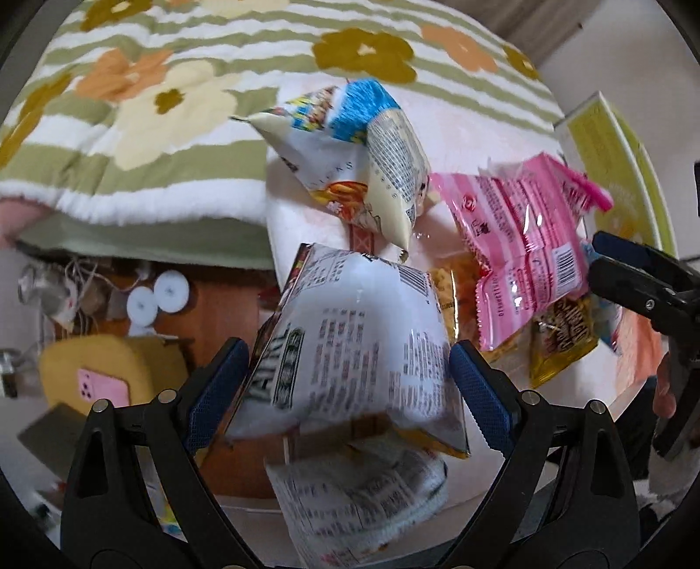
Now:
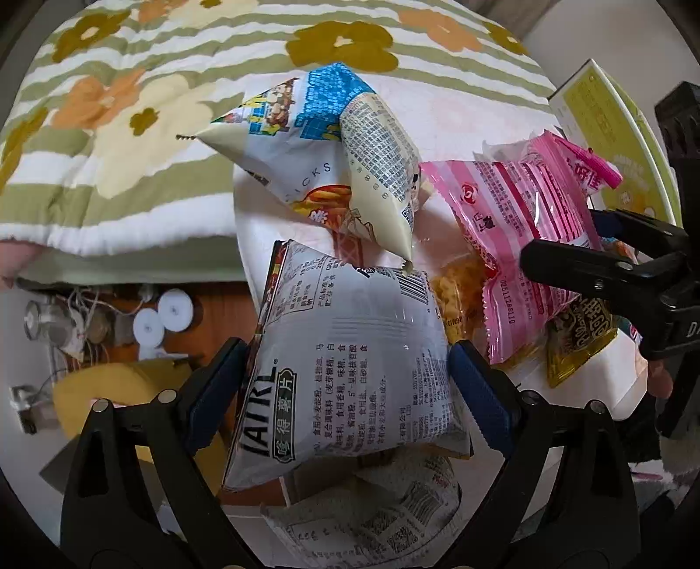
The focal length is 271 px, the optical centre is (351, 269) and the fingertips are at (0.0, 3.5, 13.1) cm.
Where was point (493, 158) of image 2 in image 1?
[494, 174]
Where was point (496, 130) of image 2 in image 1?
[501, 149]
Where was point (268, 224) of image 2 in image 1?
[292, 206]
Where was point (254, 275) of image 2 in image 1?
[278, 251]
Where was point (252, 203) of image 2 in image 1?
[280, 186]
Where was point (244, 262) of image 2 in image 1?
[271, 238]
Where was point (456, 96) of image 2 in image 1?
[467, 115]
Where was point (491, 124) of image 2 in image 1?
[497, 144]
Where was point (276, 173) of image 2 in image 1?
[306, 164]
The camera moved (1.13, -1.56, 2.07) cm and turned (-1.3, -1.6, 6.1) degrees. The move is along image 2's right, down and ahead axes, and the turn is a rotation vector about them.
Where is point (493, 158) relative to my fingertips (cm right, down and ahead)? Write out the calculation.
Same point in image 1: (494, 174)
Lens distortion: too large to triangulate
Depth ≈ 19.1 cm
Right of the camera ≈ 12.0 cm
Down from the camera ≈ -9.3 cm
Offset = (right, down, depth) - fingertips = (12.0, -9.3, 19.1) - (0.0, 3.5, 13.1) = (12.0, -12.8, 6.0) cm
Is that point where the fingertips would close? no
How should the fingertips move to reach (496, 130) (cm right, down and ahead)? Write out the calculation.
Same point in image 1: (501, 149)
Lens distortion: too large to triangulate
Depth ≈ 22.6 cm
Right of the camera ≈ 15.3 cm
Down from the camera ≈ -14.5 cm
Offset = (right, down, depth) - fingertips = (15.3, -14.5, 22.6) - (0.0, 3.5, 13.1) = (15.3, -18.0, 9.5) cm
Is that point where the fingertips would close? no
